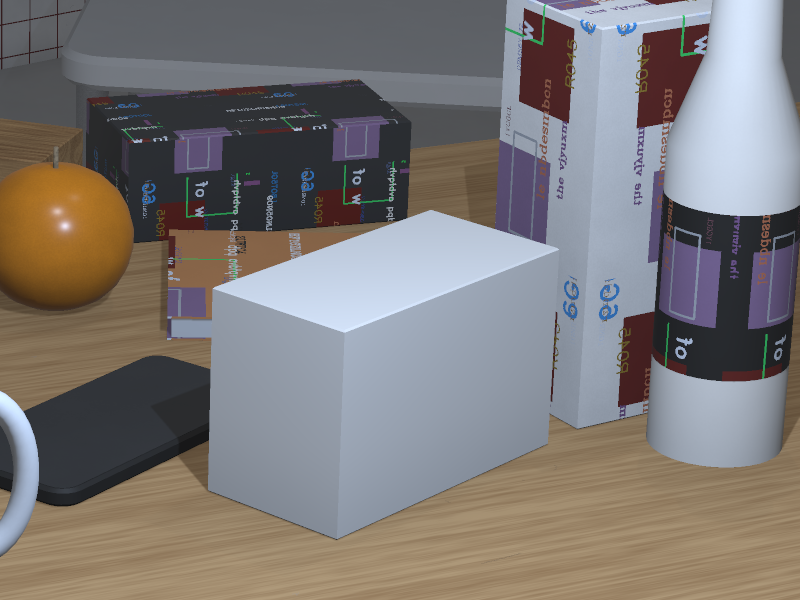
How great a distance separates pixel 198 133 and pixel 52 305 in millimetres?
153

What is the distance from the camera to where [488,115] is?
4.407m

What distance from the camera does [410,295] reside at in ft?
4.677

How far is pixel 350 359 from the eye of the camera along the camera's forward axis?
1392 millimetres

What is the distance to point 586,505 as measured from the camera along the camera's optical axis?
1460mm

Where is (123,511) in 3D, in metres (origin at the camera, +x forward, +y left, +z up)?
(1.435, 0.114, -0.087)

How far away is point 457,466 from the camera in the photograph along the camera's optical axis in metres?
1.470

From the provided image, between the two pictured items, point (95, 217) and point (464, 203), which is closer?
point (95, 217)

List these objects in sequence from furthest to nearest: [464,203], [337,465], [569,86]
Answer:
[464,203] → [569,86] → [337,465]

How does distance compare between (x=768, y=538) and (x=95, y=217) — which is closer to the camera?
(x=768, y=538)

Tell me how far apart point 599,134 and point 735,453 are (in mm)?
150

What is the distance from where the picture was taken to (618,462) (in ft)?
4.938

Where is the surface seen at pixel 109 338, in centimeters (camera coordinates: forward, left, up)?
(162.0, 13.5, -1.8)

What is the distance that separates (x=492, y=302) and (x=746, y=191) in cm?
11.6

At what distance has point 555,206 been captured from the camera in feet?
4.997

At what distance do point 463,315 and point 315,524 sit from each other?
0.108 metres

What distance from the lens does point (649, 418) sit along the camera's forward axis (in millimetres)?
1524

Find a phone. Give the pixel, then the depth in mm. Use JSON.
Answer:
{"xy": [114, 428], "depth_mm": 1497}
